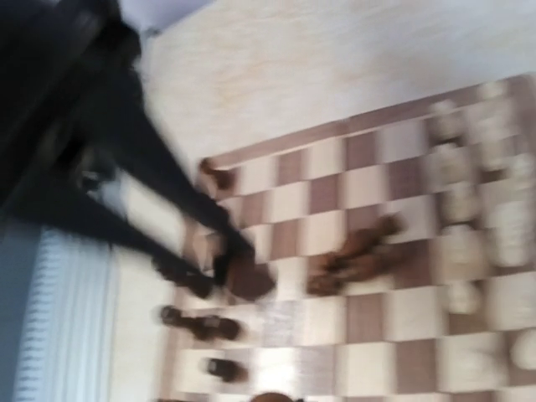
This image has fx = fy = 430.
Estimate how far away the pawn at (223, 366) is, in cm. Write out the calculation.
Physical span ≈ 1.3 cm
Endpoints: (221, 379), (225, 359)
Span in the image = √((225 − 221)² + (379 − 359)²) = 20 px
Distance = focal length × physical span ÷ span in the image = 430 × 1.3 ÷ 20 = 27.9 cm
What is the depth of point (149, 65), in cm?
59.8
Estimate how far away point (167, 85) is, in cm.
54.2
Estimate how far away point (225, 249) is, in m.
0.149
